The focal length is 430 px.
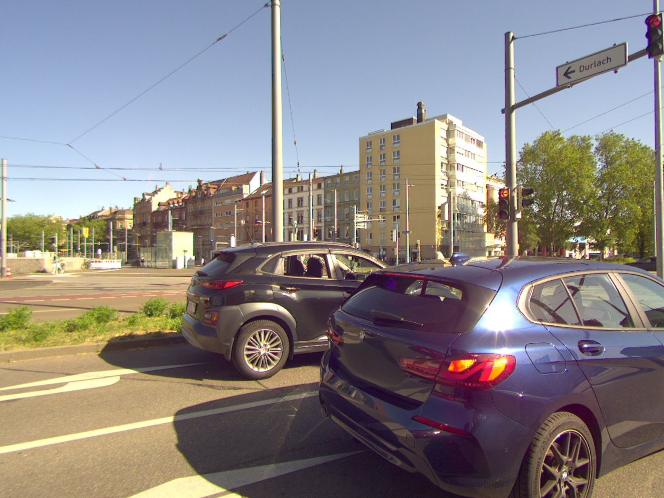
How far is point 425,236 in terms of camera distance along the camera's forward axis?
229 feet

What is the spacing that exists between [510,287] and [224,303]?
3.09m

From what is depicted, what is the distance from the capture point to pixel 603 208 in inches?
2494

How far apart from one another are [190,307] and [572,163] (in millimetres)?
66050

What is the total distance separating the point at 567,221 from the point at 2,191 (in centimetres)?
7734

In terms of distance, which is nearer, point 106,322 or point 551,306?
point 551,306

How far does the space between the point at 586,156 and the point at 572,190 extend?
8.25 metres

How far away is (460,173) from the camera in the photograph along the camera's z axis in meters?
73.4

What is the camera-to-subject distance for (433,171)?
69065mm

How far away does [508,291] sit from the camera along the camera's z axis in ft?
8.52

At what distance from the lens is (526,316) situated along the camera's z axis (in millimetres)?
3776

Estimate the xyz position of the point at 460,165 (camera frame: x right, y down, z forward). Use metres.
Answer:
(22.31, -13.87, 73.72)

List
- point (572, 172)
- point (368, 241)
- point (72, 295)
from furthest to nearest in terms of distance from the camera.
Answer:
point (368, 241)
point (572, 172)
point (72, 295)

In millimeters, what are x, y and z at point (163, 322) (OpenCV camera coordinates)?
(-3046, 1265, 7672)

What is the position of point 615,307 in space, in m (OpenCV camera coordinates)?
(1.92, 0.38, 2.89)

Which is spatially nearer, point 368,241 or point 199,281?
point 199,281

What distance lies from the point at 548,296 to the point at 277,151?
7594 mm

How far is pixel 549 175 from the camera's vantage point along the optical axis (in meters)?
61.9

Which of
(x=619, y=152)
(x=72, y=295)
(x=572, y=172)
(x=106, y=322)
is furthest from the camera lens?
(x=619, y=152)

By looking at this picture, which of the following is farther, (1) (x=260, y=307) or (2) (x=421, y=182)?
(2) (x=421, y=182)

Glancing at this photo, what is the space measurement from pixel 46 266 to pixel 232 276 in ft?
139

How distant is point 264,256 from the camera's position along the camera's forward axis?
16.8 ft

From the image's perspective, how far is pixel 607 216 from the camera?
63958mm
